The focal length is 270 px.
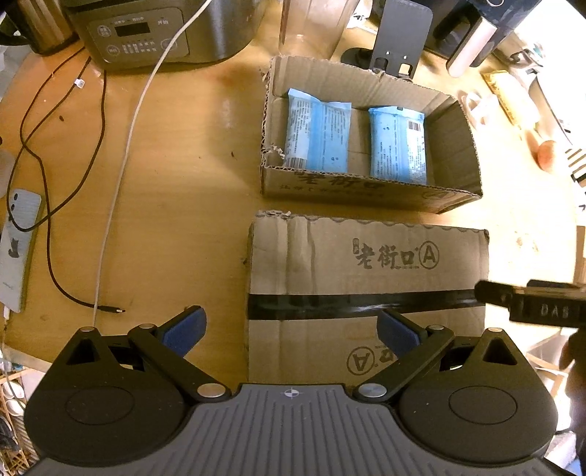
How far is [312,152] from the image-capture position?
0.26m

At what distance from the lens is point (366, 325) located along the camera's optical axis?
196 millimetres

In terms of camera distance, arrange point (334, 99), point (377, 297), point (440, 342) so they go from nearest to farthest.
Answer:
point (440, 342) → point (377, 297) → point (334, 99)

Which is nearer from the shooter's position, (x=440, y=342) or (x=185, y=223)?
(x=440, y=342)

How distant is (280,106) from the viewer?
0.29 m

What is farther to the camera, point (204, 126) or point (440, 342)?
point (204, 126)

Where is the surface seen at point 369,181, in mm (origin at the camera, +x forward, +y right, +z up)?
(226, 69, 56)

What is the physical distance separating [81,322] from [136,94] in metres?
0.29

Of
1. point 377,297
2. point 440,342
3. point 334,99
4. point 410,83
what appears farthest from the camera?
point 334,99

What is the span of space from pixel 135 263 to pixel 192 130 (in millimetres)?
164

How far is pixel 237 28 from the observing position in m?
0.23

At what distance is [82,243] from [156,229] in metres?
0.10

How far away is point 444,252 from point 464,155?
0.466ft

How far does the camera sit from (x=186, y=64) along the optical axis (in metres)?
0.29

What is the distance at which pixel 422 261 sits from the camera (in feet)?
0.68

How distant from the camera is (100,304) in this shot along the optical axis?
9.64 inches

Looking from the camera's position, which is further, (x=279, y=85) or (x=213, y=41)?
(x=279, y=85)

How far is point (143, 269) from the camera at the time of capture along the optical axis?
0.846 ft

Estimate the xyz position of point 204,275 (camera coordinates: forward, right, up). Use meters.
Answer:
(0.267, -0.087, -0.031)

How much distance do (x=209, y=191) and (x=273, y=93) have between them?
138mm

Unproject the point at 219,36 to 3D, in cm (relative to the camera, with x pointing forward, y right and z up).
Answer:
(22.0, -7.5, 22.4)

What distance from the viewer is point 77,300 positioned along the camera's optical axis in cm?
23.7

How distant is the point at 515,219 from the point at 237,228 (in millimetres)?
447
